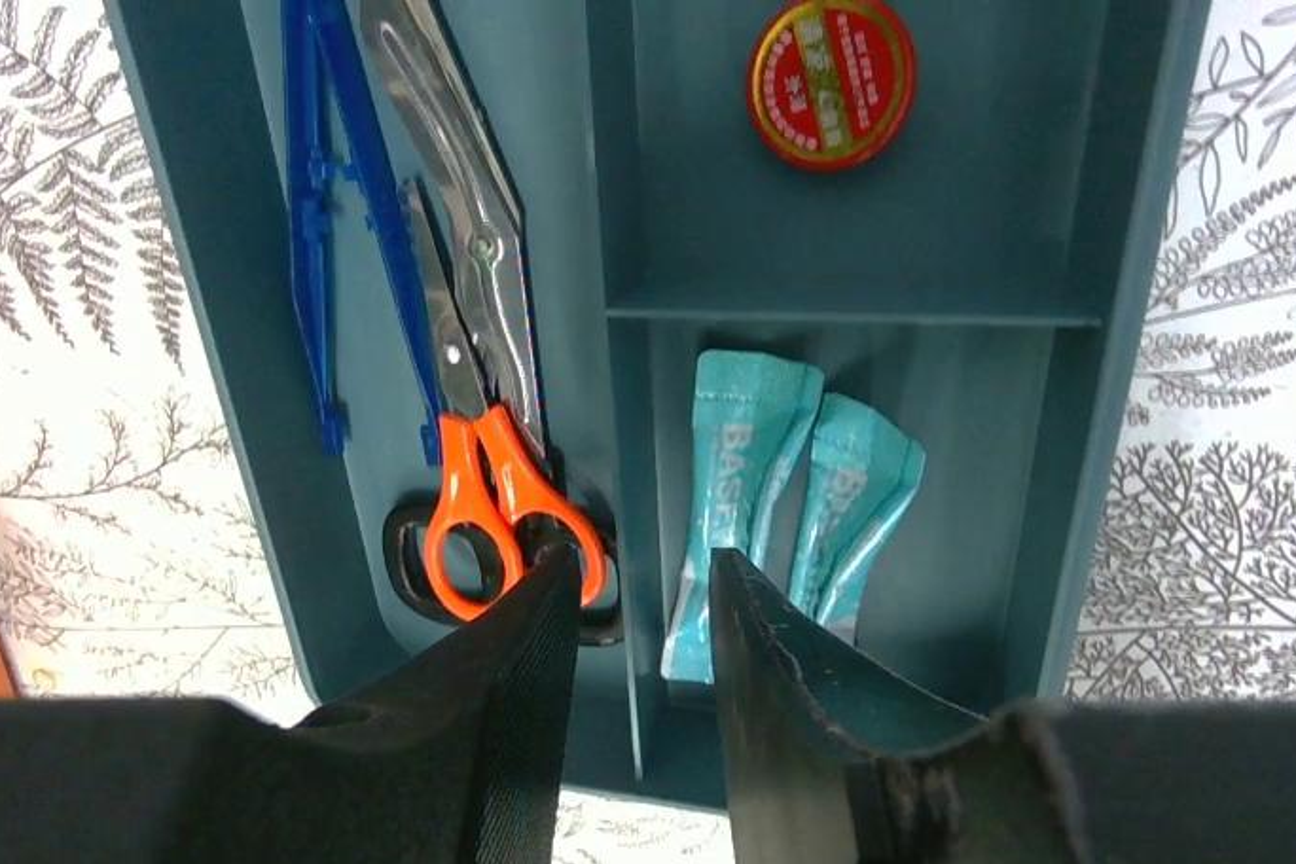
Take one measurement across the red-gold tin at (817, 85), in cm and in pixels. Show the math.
Real size ≈ 2.5 cm
Endpoints: (749, 85), (916, 85)
Size in pixels = 916 - 749 = 167 px
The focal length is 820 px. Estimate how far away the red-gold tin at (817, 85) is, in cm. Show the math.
Depth = focal length × real size / size in pixels = 820 × 2.5 / 167 = 12.3 cm
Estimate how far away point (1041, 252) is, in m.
0.13
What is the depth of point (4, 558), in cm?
23.6
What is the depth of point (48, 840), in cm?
3.0
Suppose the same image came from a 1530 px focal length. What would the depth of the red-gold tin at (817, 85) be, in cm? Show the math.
Depth = focal length × real size / size in pixels = 1530 × 2.5 / 167 = 22.9 cm
